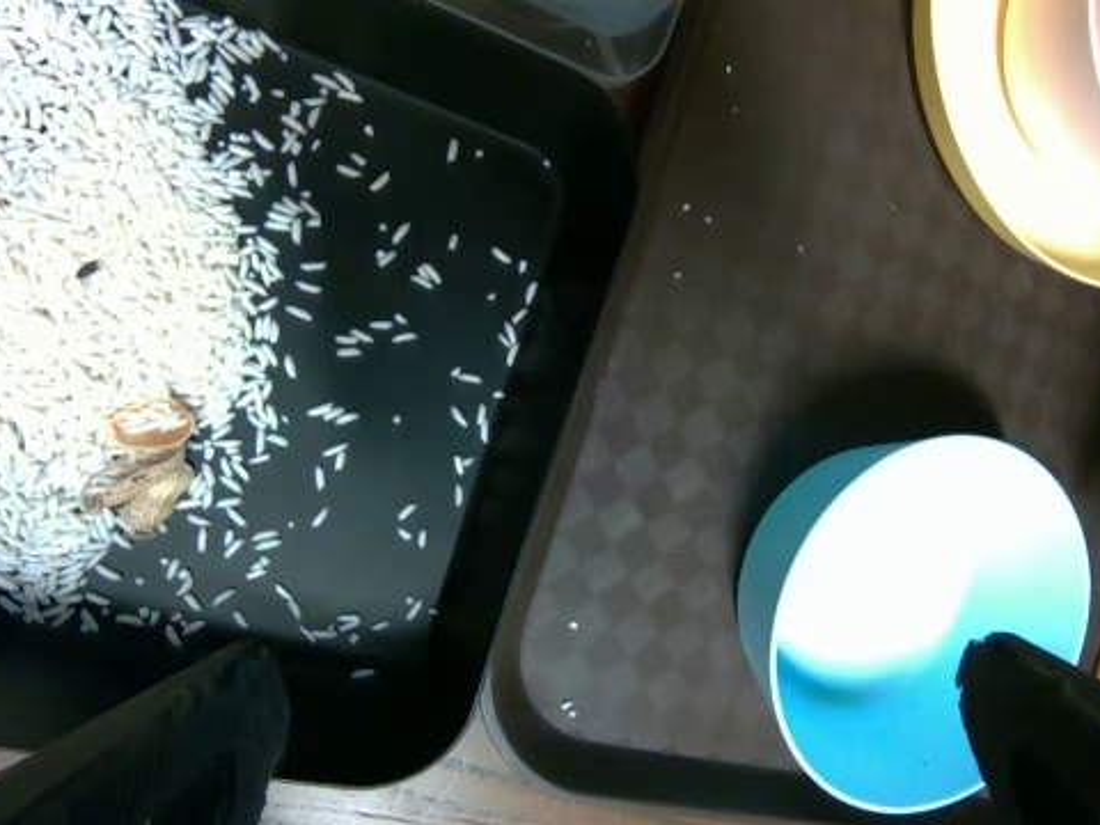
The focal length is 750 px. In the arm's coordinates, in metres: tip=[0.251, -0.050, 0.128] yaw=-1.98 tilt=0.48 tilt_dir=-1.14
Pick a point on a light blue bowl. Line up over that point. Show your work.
Light blue bowl: at (915, 558)
Going straight down, the gripper lands at: (464, 481)
Gap right in the picture ≈ 0.162 m
Gap up in the picture ≈ -0.035 m
Picture right, in the arm's axes = (cos(yaw), sin(yaw)) = (cos(-1.98), sin(-1.98)) = (-0.398, -0.917)
Picture up, in the arm's axes = (-sin(yaw), cos(yaw)) = (0.917, -0.398)
Move = gap right * picture right + gap up * picture up = 0.162 * (-0.398, -0.917) + (-0.035) * (0.917, -0.398) = (-0.097, -0.135) m
Goal = tip + move = (0.251, -0.050) + (-0.097, -0.135) = (0.154, -0.185) m
Distance to move = sqrt((-0.097)^2 + (-0.135)^2) = 0.166 m
Lined up before the move (within 0.02 m)? 0.166 >= 0.02, so no
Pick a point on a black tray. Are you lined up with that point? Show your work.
Black tray: at (3, 684)
Going straight down, the gripper lands at: (464, 481)
Gap right in the picture ≈ -0.116 m
Gap up in the picture ≈ -0.045 m
Picture right, in the arm's axes = (cos(yaw), sin(yaw)) = (cos(-1.98), sin(-1.98)) = (-0.398, -0.917)
Picture up, in the arm's axes = (-sin(yaw), cos(yaw)) = (0.917, -0.398)
Move = gap right * picture right + gap up * picture up = -0.116 * (-0.398, -0.917) + (-0.045) * (0.917, -0.398) = (0.005, 0.124) m
Goal = tip + move = (0.251, -0.050) + (0.005, 0.124) = (0.256, 0.074) m
Distance to move = sqrt(0.005^2 + 0.124^2) = 0.124 m
Lined up (within 0.02 m)? 0.124 >= 0.02, so no
